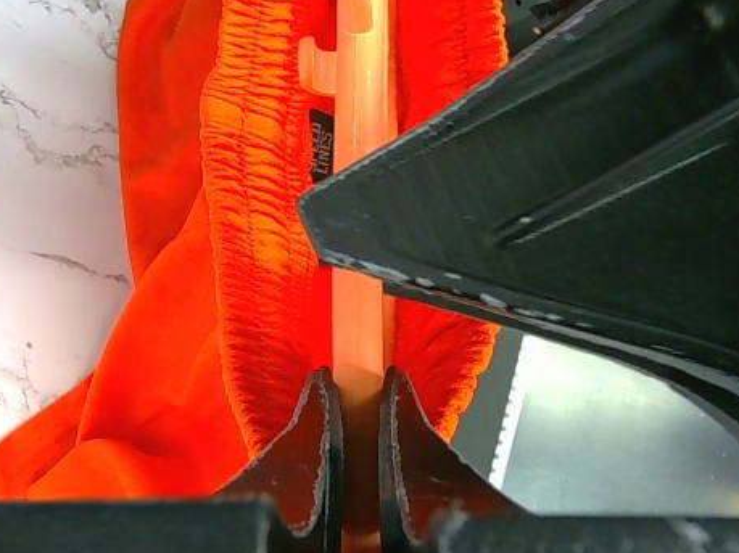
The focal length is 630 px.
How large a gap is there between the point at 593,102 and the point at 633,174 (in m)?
0.014

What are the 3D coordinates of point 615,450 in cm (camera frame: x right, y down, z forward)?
(21.4, 15.2, 53.9)

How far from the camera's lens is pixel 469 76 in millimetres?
175

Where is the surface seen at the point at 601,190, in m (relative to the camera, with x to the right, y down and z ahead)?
(0.037, -0.014, 0.101)

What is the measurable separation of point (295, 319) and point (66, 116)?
0.288 metres

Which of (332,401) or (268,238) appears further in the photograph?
(268,238)

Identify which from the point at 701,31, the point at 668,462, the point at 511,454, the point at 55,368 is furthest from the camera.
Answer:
the point at 668,462

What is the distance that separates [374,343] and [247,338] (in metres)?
0.051

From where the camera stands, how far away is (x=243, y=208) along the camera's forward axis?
174mm

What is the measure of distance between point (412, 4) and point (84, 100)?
28.1 cm

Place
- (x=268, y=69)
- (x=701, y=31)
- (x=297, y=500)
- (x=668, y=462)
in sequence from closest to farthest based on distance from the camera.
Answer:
(x=297, y=500), (x=701, y=31), (x=268, y=69), (x=668, y=462)

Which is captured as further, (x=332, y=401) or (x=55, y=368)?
(x=55, y=368)

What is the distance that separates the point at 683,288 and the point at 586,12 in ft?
0.147

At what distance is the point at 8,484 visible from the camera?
1.132 feet

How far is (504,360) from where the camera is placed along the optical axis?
494 mm

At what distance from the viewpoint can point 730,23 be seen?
9.2 centimetres

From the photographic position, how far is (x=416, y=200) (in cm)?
11.0

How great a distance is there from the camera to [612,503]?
1.748 feet

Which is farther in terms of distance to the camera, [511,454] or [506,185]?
[511,454]

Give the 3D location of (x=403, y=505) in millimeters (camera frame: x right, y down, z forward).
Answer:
(4, 26, 72)

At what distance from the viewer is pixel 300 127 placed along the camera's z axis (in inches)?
6.86

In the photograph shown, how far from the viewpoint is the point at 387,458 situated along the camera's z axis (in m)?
0.093

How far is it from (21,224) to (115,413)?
0.128 m
